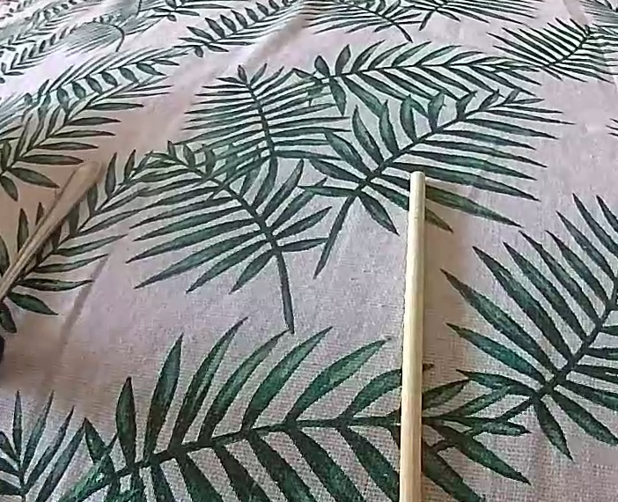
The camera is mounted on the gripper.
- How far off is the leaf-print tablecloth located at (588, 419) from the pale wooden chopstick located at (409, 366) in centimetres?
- around 5.2 centimetres
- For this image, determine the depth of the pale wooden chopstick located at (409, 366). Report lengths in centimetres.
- around 14.5 centimetres
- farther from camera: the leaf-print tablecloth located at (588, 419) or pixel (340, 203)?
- pixel (340, 203)
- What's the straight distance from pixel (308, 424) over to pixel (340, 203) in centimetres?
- around 8.9 centimetres
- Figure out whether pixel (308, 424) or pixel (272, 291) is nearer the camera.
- pixel (308, 424)
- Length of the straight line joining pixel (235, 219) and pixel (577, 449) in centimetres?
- around 14.0 centimetres
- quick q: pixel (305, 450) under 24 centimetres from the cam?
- yes
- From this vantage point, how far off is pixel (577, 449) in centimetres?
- around 12.2 centimetres
